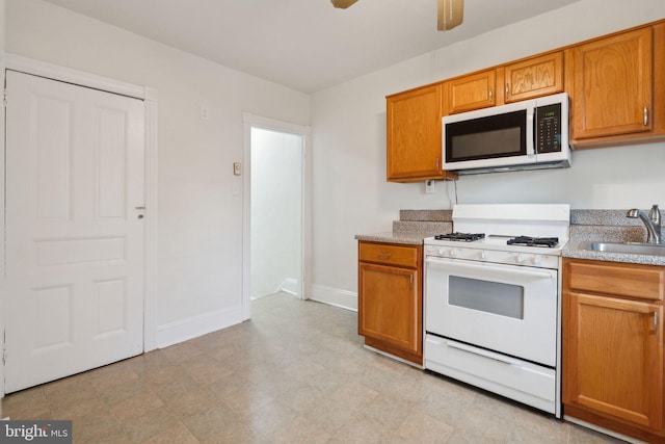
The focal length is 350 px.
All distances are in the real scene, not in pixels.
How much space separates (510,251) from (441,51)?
6.16ft

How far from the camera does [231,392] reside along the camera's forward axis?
217cm

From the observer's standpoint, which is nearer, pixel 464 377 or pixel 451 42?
pixel 464 377

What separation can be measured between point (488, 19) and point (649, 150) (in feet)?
4.48

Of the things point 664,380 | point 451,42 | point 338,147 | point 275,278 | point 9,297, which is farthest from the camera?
point 275,278

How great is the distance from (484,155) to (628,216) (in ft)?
2.88

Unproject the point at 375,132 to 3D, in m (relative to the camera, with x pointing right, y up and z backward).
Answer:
(0.43, 0.88, -3.43)

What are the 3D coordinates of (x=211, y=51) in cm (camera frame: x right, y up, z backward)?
(-104, 146, -296)

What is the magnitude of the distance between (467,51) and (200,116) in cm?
231

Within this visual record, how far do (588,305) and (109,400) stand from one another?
9.03 feet

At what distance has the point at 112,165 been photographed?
2.54 meters

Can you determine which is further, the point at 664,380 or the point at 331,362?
the point at 331,362

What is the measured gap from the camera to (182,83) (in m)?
2.95

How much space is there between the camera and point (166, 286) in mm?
2869

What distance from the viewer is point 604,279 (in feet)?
5.68

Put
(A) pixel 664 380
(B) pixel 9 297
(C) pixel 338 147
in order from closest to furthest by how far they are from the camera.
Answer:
(A) pixel 664 380
(B) pixel 9 297
(C) pixel 338 147

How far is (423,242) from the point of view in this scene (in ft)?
7.80

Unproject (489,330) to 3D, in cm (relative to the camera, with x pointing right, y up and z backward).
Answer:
(95, -65, -209)

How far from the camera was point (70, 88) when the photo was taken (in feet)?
7.73

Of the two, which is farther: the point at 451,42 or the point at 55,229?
the point at 451,42

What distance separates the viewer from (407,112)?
9.14 feet

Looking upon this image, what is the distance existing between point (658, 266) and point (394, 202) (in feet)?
6.43

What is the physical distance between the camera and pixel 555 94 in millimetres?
2152
